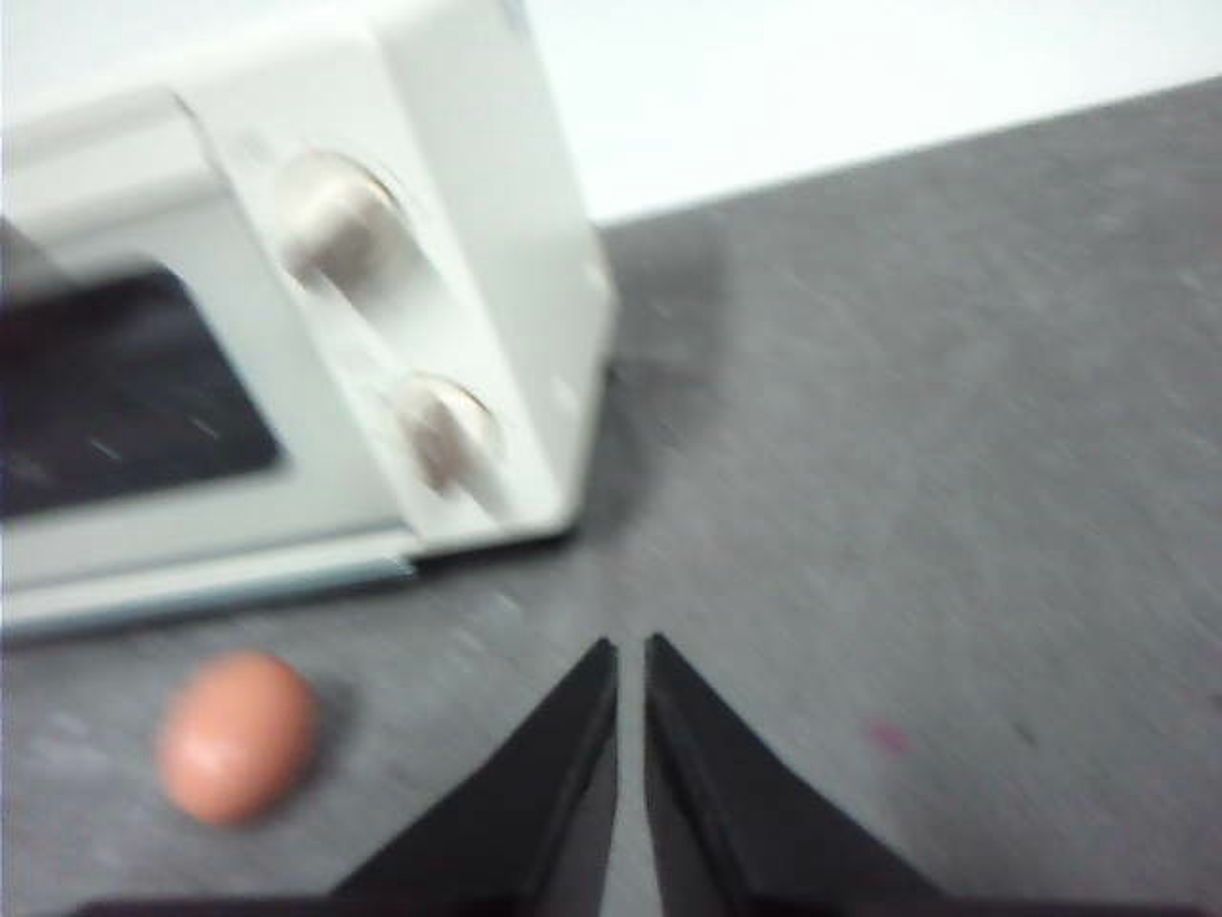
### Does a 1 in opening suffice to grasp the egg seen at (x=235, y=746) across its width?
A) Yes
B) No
B

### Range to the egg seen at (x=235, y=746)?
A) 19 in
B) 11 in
B

